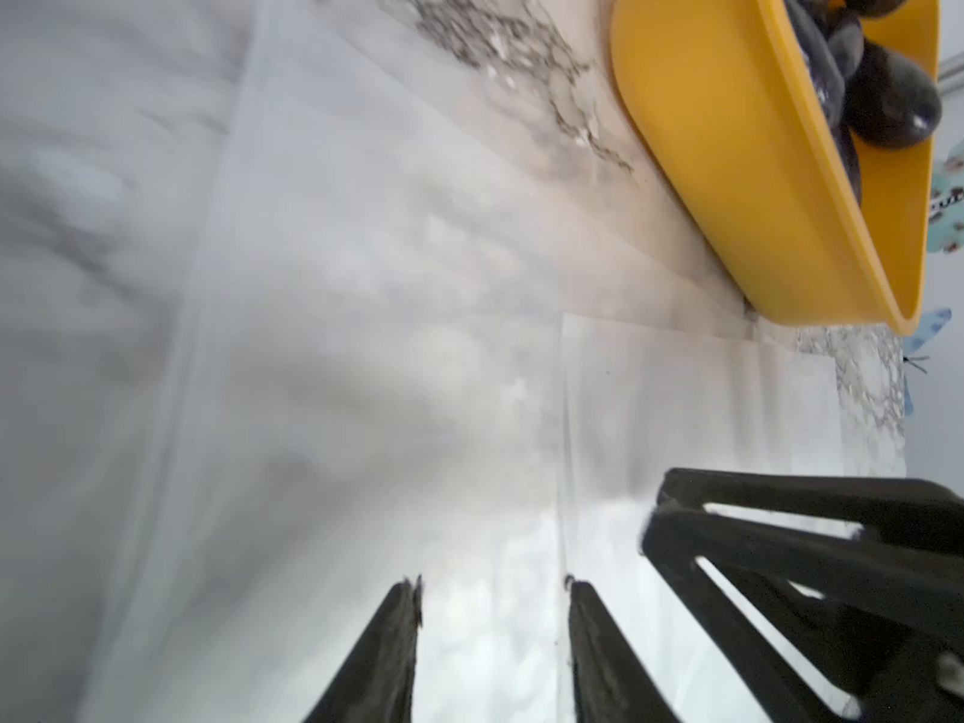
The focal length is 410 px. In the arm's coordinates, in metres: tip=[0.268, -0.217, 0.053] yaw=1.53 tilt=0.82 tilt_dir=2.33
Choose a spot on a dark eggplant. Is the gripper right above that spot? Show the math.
Dark eggplant: at (892, 94)
Where the gripper would land: (410, 549)
Error right in the image: about 0.316 m
Error up in the image: about 0.236 m
Image right, in the arm's axes = (cos(yaw), sin(yaw)) = (cos(1.53), sin(1.53)) = (0.041, 0.999)
Image up, in the arm's axes = (-sin(yaw), cos(yaw)) = (-0.999, 0.041)
Move = error right * image right + error up * image up = 0.316 * (0.041, 0.999) + 0.236 * (-0.999, 0.041) = (-0.223, 0.325) m
New position = tip + move = (0.268, -0.217) + (-0.223, 0.325) = (0.045, 0.108) m
Length of the move = sqrt((-0.223)^2 + 0.325^2) = 0.394 m
Lined up (within 0.02 m)? 0.394 >= 0.02, so no
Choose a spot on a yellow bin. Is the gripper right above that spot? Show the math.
Yellow bin: at (824, 262)
Where the gripper would land: (410, 549)
Error right in the image: about 0.197 m
Error up in the image: about 0.107 m
Image right, in the arm's axes = (cos(yaw), sin(yaw)) = (cos(1.53), sin(1.53)) = (0.041, 0.999)
Image up, in the arm's axes = (-sin(yaw), cos(yaw)) = (-0.999, 0.041)
Move = error right * image right + error up * image up = 0.197 * (0.041, 0.999) + 0.107 * (-0.999, 0.041) = (-0.099, 0.201) m
New position = tip + move = (0.268, -0.217) + (-0.099, 0.201) = (0.169, -0.016) m
Length of the move = sqrt((-0.099)^2 + 0.201^2) = 0.224 m
Lined up (within 0.02 m)? 0.224 >= 0.02, so no
